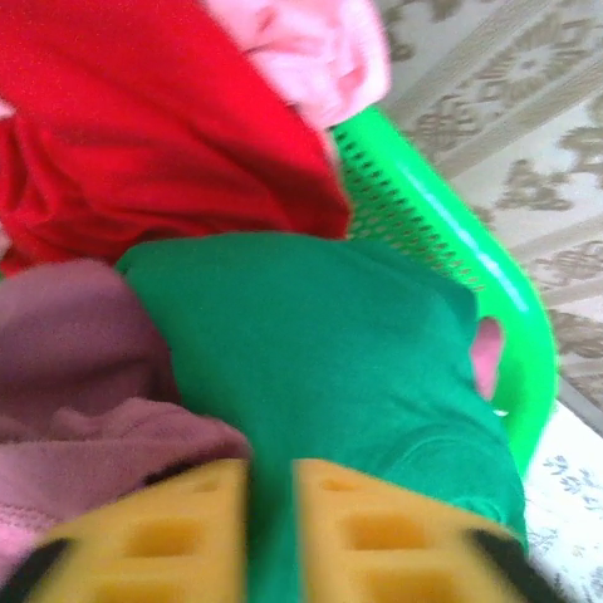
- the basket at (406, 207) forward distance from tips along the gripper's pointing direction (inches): 8.4
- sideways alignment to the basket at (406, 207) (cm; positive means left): -8.2
